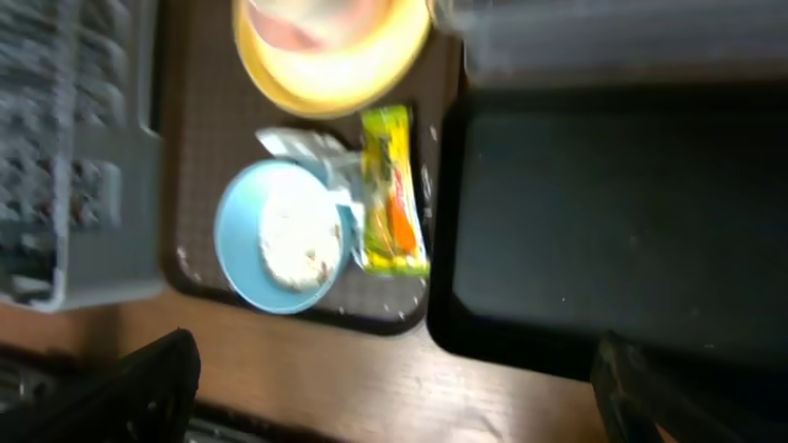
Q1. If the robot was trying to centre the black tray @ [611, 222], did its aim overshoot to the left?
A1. Yes.

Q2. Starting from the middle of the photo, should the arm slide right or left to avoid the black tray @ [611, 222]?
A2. Left.

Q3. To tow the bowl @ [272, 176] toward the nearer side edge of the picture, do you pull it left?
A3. Yes.

